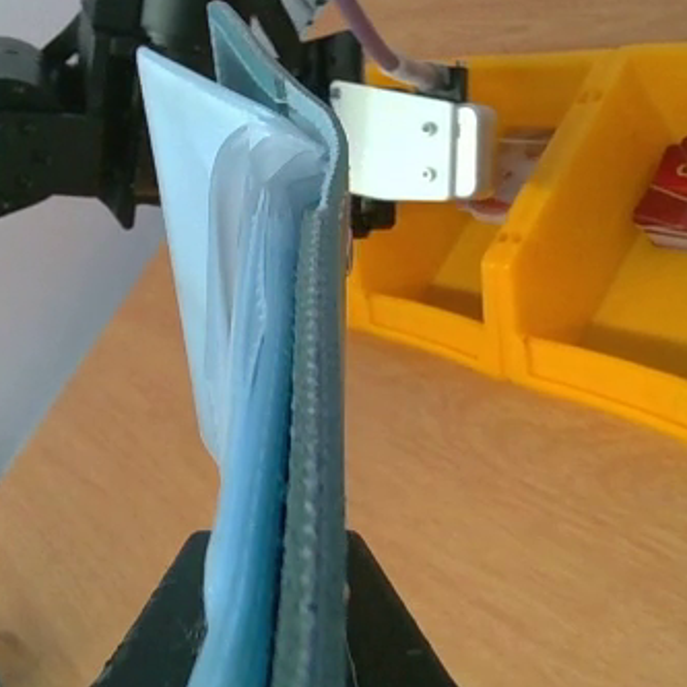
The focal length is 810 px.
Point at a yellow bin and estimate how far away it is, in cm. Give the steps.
Pixel: (560, 302)
Endpoints: (563, 395), (685, 44)
Size in pixels = sqrt((685 - 563)^2 + (395 - 44)^2) = 372 px
Physical size ≈ 18.0 cm
Depth = focal length * physical size / size in pixels = 810 * 18.0 / 372 = 39.2 cm
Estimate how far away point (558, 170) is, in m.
0.40
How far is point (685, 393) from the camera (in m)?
0.34
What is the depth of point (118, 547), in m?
0.61
